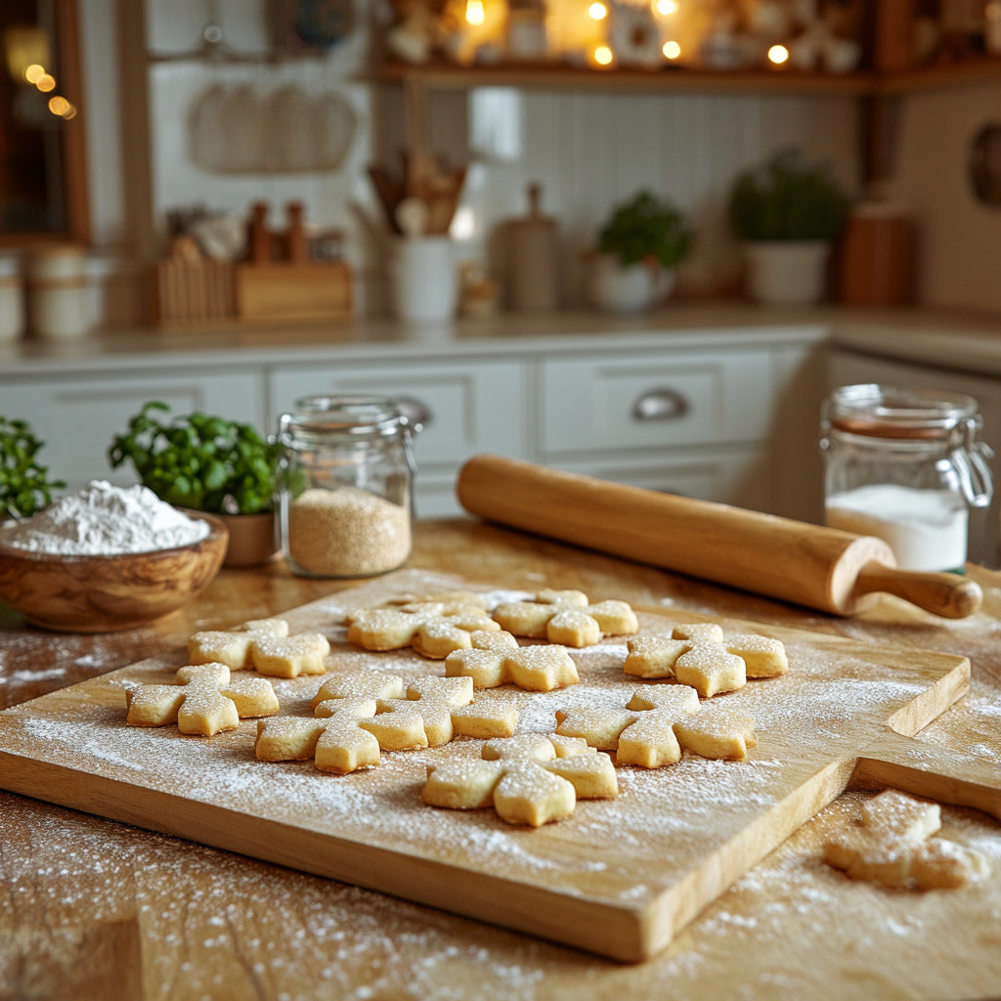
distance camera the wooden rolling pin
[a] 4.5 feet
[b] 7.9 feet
[a]
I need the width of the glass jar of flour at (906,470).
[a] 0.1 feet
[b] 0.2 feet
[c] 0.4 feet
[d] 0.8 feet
[c]
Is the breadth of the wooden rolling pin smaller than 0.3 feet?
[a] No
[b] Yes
[b]
